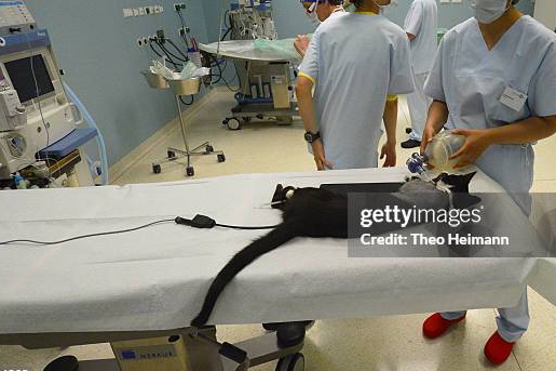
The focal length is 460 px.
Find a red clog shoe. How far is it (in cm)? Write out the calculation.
Location: (438, 326)
Opposite edges: (422, 331), (464, 316)
Span in pixels = √((464 - 422)² + (331 - 316)²) = 45 px
Actual span ≈ 21.2 cm
Depth = focal length × actual span / span in pixels = 460 × 21.2 / 45 = 216.7 cm
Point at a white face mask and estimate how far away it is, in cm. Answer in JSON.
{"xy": [486, 7], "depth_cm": 165.9}
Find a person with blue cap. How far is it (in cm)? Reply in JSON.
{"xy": [499, 95], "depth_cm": 171.9}
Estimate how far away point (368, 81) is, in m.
2.090
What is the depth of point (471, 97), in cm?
178.5
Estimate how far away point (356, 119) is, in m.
2.173
